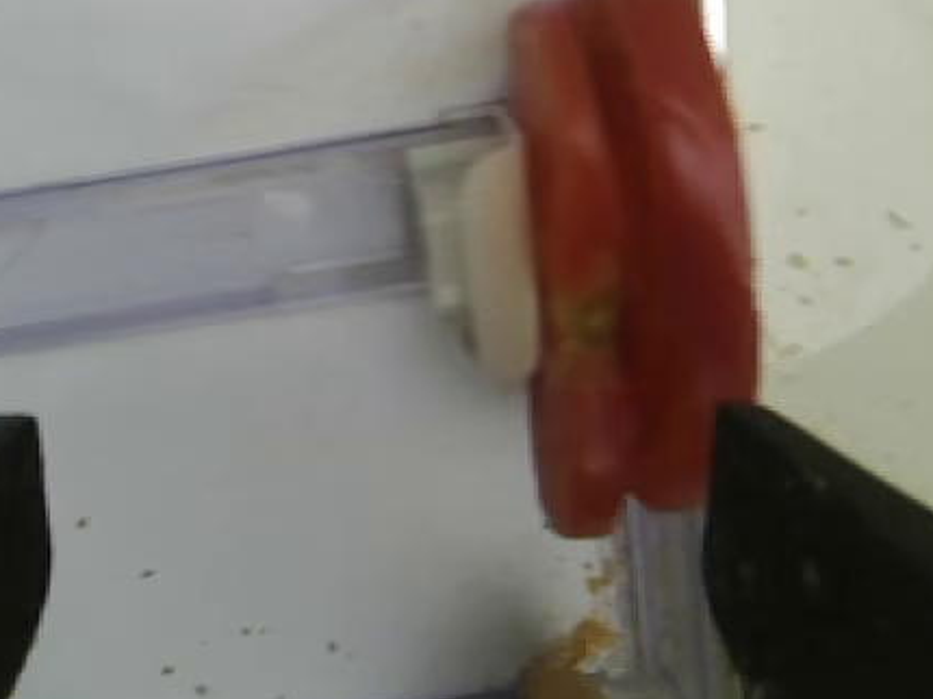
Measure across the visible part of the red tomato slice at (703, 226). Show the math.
True span ≈ 1.7 cm
Edge pixels: (629, 235), (747, 222)
Apparent span = √((747 - 629)² + (235 - 222)²) = 119 px
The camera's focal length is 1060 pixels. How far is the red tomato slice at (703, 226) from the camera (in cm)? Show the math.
Distance from the camera = focal length · true span / apparent span = 1060 · 1.7 / 119 = 15.1 cm
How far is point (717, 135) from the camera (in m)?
0.154
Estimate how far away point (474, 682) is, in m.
0.253
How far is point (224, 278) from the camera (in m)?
0.224
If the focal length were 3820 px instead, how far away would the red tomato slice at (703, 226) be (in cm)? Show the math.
Distance from the camera = focal length · true span / apparent span = 3820 · 1.7 / 119 = 54.6 cm
